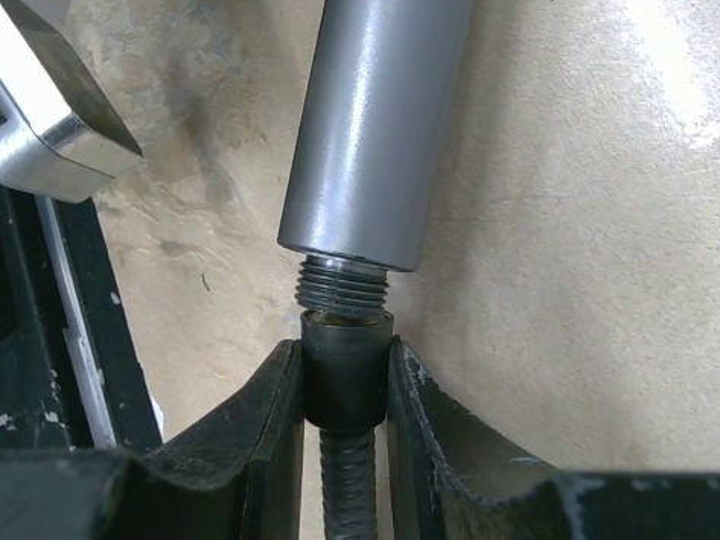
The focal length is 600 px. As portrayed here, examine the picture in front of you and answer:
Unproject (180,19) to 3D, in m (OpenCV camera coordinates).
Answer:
(-0.062, -0.086, 0.205)

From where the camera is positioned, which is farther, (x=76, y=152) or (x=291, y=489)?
(x=76, y=152)

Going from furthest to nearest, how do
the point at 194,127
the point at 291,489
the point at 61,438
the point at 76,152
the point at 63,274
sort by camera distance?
the point at 63,274 > the point at 61,438 > the point at 194,127 > the point at 76,152 > the point at 291,489

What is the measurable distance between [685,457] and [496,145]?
8.7 centimetres

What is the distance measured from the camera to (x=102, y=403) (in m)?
0.236

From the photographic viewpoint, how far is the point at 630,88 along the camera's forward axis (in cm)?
14.2

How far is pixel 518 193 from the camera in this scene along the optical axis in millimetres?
153

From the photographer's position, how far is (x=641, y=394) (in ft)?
0.458

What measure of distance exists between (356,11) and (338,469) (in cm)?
10.0

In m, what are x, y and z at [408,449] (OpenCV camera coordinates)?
(0.008, 0.029, 0.095)

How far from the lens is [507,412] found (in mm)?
153

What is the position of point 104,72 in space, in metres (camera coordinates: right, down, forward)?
(-0.095, -0.073, 0.221)

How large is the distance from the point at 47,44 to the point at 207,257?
80mm

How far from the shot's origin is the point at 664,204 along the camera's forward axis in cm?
13.8

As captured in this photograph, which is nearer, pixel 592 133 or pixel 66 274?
pixel 592 133

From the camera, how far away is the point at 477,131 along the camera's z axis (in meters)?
0.158

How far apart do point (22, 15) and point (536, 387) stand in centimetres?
14.8

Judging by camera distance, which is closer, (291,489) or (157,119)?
(291,489)

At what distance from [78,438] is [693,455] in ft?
0.671

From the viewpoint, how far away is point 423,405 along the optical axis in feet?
0.326

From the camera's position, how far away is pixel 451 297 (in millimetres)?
160

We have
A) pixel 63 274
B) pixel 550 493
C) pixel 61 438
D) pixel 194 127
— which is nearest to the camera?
pixel 550 493

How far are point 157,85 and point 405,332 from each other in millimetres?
124
